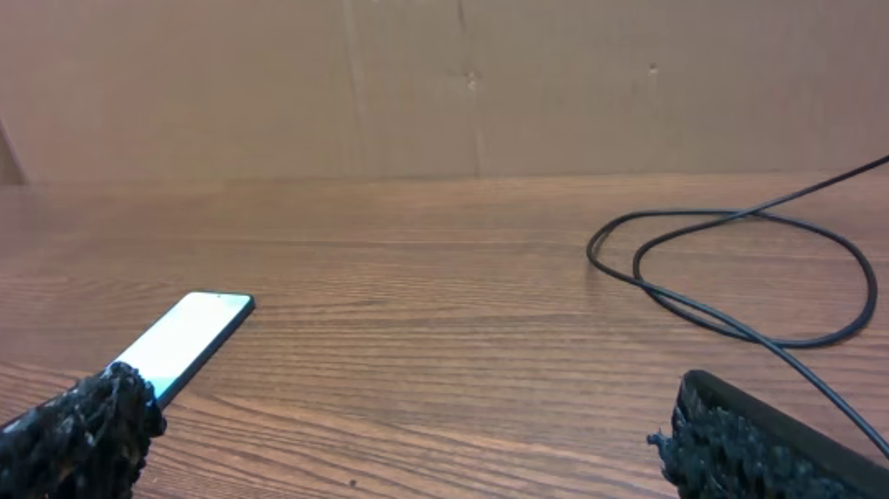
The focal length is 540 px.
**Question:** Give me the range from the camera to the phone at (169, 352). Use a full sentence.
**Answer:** The phone at (169, 352) appears at a camera distance of 41.7 centimetres.

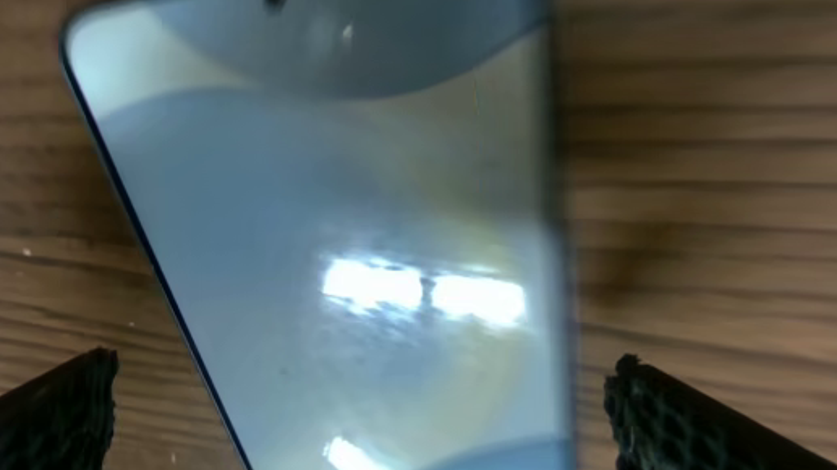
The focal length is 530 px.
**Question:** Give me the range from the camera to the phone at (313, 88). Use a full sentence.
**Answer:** The phone at (313, 88) appears at a camera distance of 9.3 centimetres.

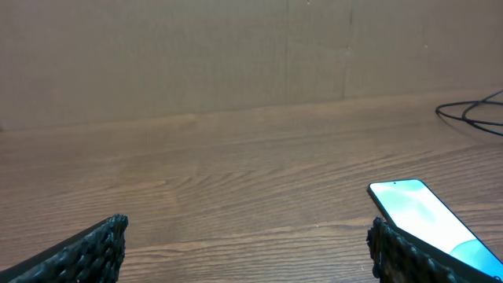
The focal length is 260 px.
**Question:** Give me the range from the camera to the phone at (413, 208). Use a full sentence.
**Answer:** The phone at (413, 208) appears at a camera distance of 30.7 centimetres.

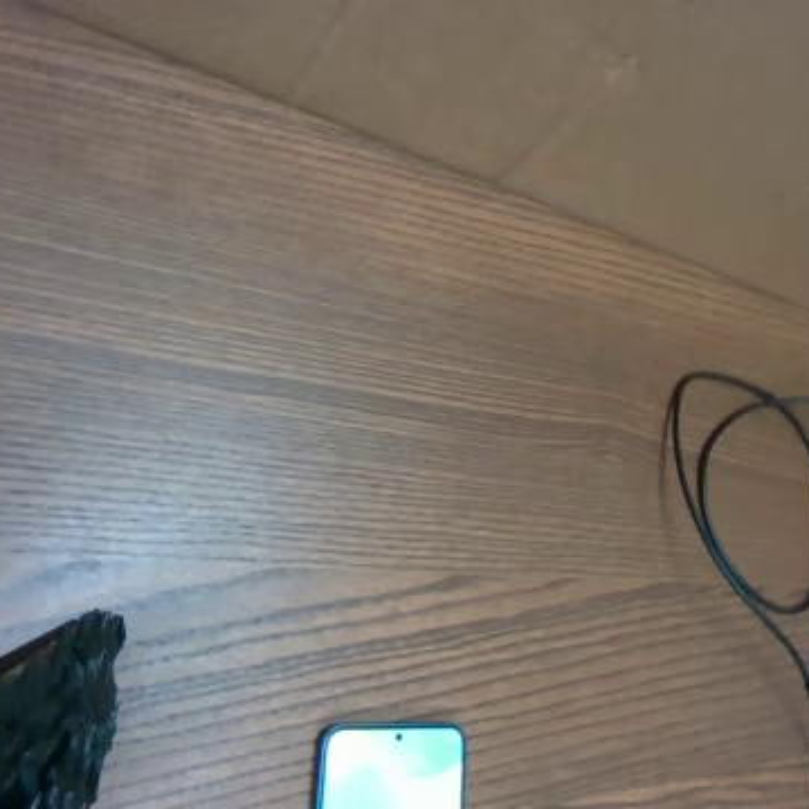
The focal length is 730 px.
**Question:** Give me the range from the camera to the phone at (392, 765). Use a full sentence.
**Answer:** The phone at (392, 765) appears at a camera distance of 33.6 centimetres.

